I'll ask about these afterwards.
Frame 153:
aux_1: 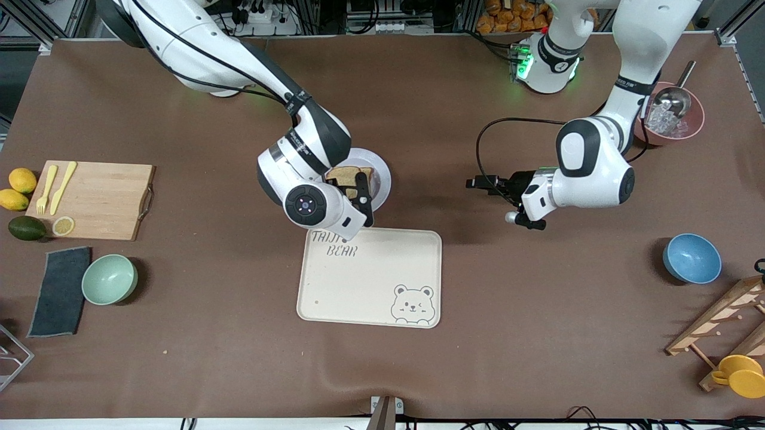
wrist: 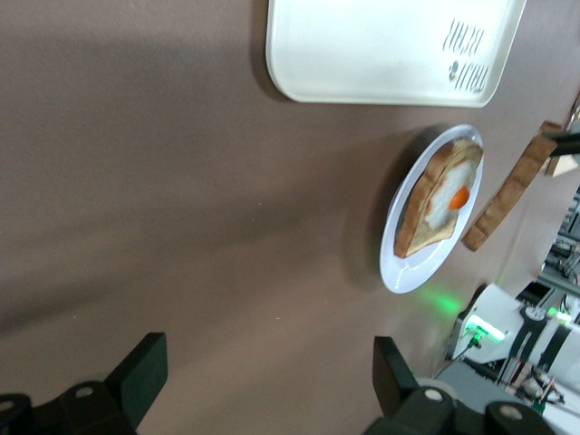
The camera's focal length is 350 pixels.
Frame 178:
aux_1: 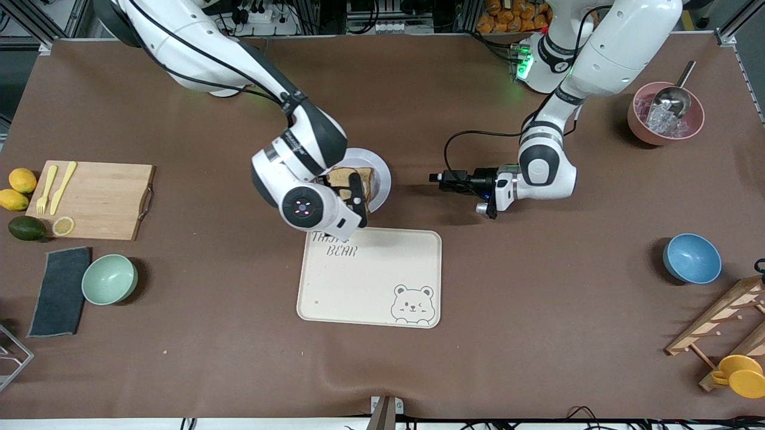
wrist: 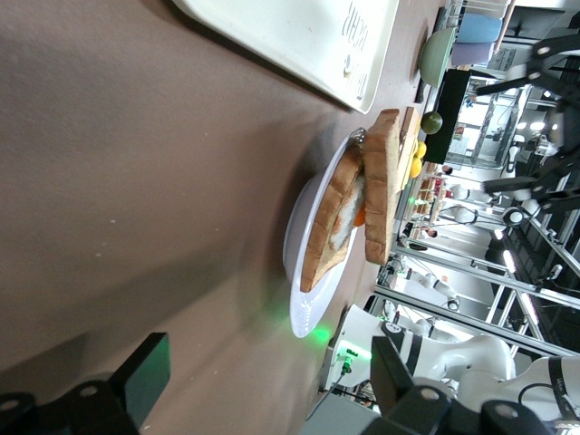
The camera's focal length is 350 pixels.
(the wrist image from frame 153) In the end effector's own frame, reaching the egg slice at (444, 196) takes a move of 18 cm right, 7 cm up and 24 cm forward.
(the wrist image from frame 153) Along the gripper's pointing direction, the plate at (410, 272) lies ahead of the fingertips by 29 cm.
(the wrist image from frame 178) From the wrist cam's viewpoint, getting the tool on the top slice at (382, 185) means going up.
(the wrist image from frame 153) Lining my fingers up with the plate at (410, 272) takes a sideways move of 16 cm right.
